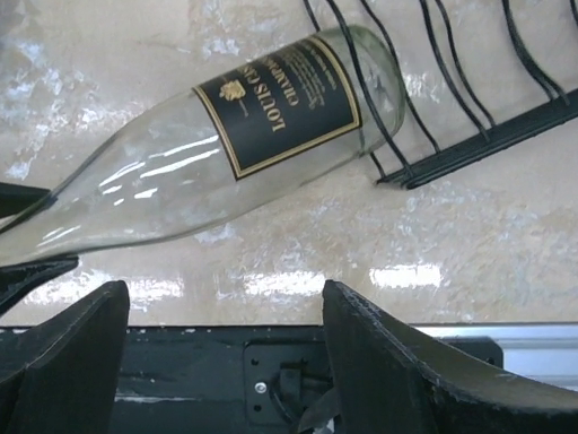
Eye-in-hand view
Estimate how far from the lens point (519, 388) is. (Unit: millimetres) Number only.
73
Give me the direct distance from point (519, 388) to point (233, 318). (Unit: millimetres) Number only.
352
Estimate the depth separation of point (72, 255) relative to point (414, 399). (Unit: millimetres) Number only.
207
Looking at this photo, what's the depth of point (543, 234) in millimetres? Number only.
393
